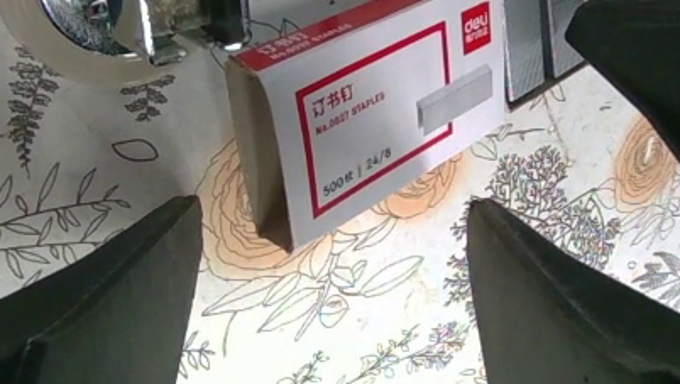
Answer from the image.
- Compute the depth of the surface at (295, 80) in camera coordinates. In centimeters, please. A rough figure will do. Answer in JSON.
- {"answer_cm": 13}
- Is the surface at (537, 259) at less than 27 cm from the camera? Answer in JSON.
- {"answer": true}
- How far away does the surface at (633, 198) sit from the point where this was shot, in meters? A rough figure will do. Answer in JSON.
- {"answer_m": 0.25}
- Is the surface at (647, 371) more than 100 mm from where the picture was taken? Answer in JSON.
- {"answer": false}
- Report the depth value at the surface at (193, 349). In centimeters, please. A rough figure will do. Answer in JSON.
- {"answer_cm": 17}
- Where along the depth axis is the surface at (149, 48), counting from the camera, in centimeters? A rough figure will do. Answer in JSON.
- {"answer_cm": 10}
